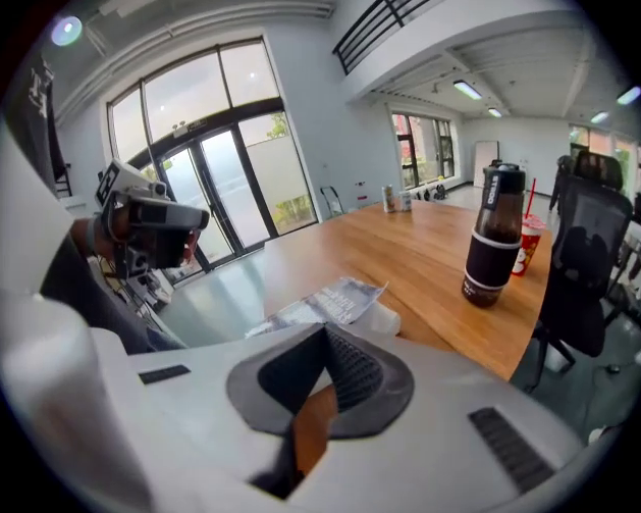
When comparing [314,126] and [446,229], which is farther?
[314,126]

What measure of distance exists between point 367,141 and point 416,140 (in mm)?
1975

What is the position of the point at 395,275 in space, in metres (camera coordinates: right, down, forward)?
(0.196, 0.051, 0.374)

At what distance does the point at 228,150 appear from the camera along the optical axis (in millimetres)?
2231

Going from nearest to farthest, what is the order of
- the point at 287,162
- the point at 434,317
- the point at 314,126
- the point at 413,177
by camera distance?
the point at 434,317 → the point at 314,126 → the point at 287,162 → the point at 413,177

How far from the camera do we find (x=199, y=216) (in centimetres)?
14.2

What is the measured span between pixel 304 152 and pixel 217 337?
119.40 inches

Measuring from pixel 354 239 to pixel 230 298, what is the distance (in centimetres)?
199.6

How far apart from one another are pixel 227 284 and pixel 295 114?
10.276 ft

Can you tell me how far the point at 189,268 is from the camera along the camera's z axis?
268.3 centimetres

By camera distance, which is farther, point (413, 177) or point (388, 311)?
point (413, 177)

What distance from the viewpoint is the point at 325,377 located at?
19.2cm

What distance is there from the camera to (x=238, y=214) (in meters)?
2.756

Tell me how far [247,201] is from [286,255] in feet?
8.610

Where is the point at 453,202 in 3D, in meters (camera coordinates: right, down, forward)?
(3.221, -1.287, 2.871)

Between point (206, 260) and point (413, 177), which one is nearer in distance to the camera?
point (206, 260)

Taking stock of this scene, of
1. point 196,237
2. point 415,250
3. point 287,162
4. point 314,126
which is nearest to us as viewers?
point 196,237

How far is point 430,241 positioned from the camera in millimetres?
453

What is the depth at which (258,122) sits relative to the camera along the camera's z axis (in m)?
2.197

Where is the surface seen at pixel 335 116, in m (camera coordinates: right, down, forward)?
(0.272, -2.648, 2.290)

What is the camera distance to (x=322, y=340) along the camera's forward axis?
0.099 metres

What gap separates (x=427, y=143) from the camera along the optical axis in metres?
3.326

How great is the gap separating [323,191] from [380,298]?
271.1 cm
